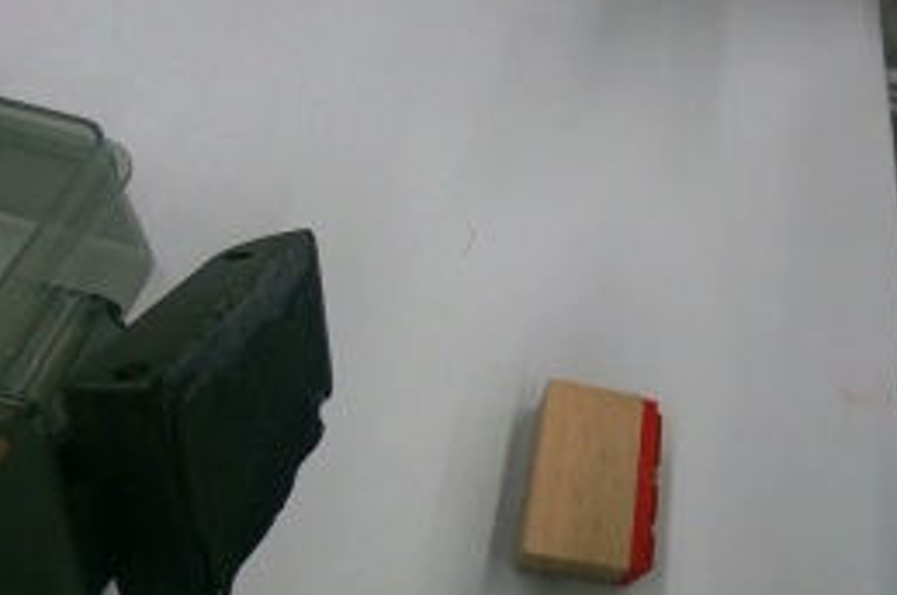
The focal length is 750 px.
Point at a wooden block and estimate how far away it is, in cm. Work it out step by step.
Location: (587, 482)
Edge pixels: (581, 575), (611, 391)
Size in pixels = √((611 - 581)² + (575 - 391)²) = 186 px
Actual size ≈ 3.7 cm
Distance = focal length × actual size / size in pixels = 750 × 3.7 / 186 = 14.9 cm
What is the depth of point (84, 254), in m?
0.132
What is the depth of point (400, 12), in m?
0.220
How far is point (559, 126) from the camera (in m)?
0.209
